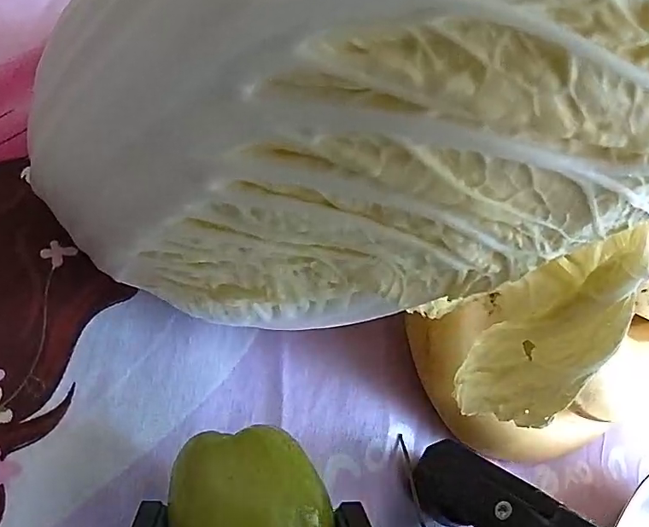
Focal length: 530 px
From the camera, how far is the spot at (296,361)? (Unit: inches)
The camera is 6.4 inches from the spot at (296,361).
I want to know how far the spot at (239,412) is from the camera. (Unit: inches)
It's about 5.8 inches away.
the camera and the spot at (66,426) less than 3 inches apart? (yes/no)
No
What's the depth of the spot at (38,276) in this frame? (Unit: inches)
Approximately 5.2 inches.
